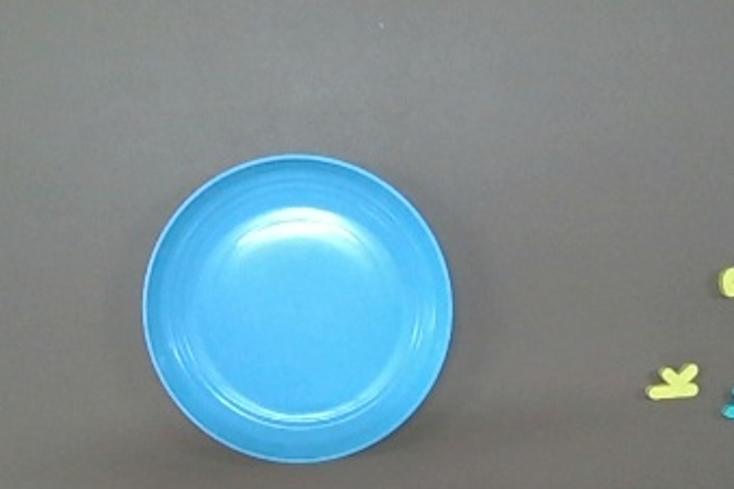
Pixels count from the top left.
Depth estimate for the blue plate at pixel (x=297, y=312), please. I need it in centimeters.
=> 55.2 centimeters
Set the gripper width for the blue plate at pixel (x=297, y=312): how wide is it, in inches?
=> 7.7 inches
